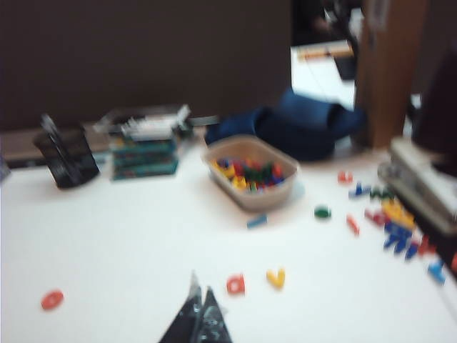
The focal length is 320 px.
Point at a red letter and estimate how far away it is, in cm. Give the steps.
Location: (236, 284)
Edges: (235, 274), (235, 295)
Span in pixels = 295 − 274 = 21 px
True span ≈ 2.4 cm
Depth = focal length × true span / span in pixels = 320 × 2.4 / 21 = 36.6 cm
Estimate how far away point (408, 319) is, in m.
0.32
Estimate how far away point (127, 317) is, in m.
0.36
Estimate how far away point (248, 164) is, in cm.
58.8
